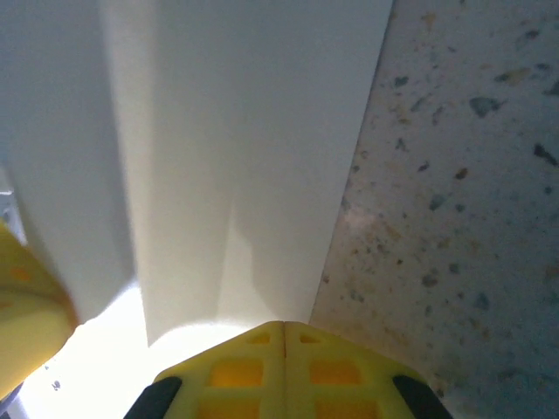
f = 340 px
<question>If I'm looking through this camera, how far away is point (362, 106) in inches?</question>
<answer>2.7 inches.</answer>
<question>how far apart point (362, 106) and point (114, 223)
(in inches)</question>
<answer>The distance is about 4.3 inches.</answer>
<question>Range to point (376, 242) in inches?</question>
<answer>Roughly 3.0 inches.</answer>
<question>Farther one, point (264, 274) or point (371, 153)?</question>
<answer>Point (264, 274).</answer>
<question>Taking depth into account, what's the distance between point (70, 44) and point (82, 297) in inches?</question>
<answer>About 4.6 inches, straight-line.</answer>
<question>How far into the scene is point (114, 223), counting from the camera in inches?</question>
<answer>About 5.3 inches from the camera.</answer>
